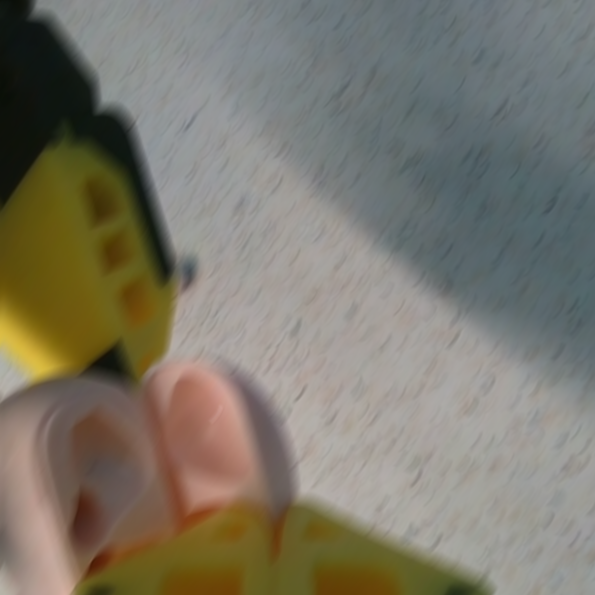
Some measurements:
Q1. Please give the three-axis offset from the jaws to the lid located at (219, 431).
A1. 0.9 centimeters left; 1.9 centimeters up; 0.4 centimeters forward

